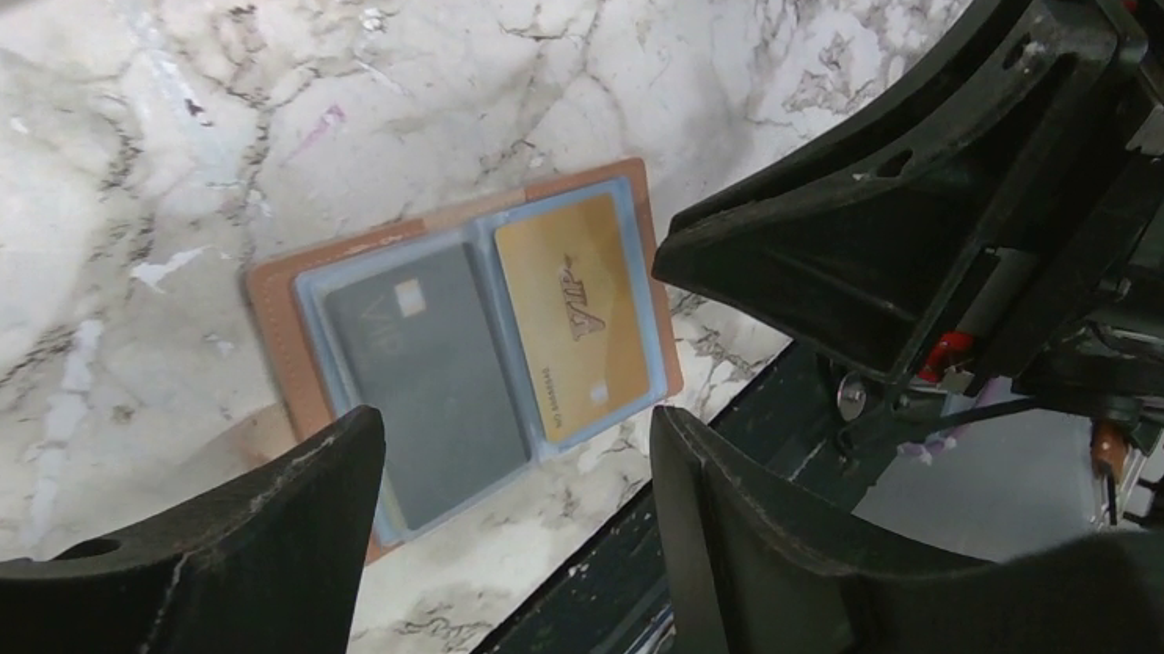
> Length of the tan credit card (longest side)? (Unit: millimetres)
84
